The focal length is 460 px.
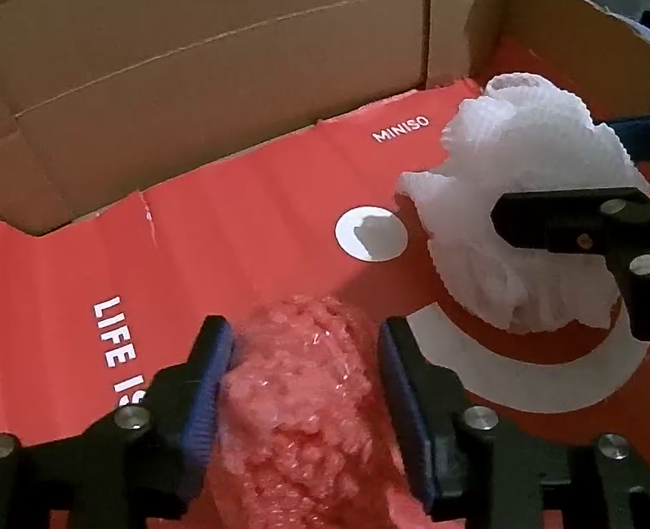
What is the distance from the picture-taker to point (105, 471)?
0.209 ft

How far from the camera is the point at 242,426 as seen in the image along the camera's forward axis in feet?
0.322

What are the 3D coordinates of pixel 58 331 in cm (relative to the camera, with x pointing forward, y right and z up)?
(17.1, -11.3, -3.2)

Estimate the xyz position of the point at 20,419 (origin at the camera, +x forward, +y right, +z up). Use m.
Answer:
(0.137, -0.112, -0.062)

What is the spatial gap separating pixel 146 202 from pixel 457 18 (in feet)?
0.644

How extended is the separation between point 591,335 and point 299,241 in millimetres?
133

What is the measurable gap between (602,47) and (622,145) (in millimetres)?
92

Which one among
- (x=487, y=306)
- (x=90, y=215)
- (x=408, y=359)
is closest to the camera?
(x=408, y=359)

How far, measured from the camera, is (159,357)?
0.169 m

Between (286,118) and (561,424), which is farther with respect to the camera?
(286,118)

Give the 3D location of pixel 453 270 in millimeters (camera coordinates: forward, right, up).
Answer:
(162, 47, -3)

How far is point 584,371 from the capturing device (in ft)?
0.520

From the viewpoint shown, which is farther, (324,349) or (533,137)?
(533,137)

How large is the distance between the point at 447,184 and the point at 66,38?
156 mm

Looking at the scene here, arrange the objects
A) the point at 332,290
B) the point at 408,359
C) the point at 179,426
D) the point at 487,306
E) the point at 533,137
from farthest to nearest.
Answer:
the point at 332,290
the point at 487,306
the point at 533,137
the point at 408,359
the point at 179,426

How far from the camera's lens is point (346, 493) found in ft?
0.326

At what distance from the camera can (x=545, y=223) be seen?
12.8cm

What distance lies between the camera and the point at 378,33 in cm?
21.2

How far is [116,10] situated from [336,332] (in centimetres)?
14.4

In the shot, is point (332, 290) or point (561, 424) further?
point (332, 290)

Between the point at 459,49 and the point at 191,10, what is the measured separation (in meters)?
0.162

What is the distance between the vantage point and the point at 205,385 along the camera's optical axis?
9.7 centimetres

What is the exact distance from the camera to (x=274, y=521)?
94 millimetres
